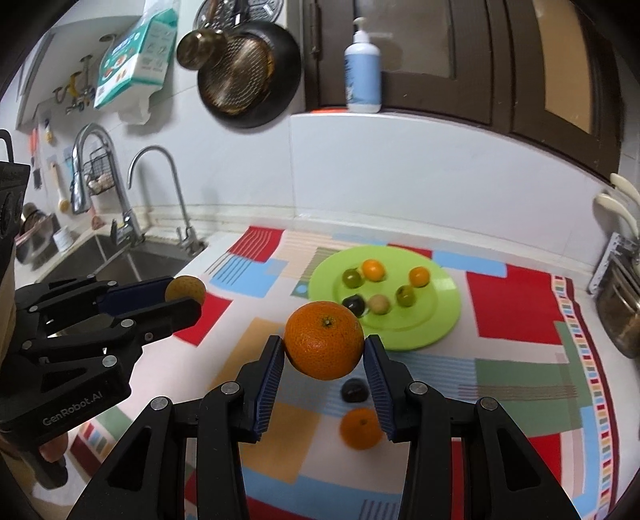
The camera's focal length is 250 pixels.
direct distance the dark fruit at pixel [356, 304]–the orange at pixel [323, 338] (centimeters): 20.4
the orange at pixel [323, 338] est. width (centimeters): 3.7
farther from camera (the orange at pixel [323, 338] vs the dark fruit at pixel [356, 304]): dark fruit
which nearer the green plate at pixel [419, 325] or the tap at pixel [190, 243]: green plate
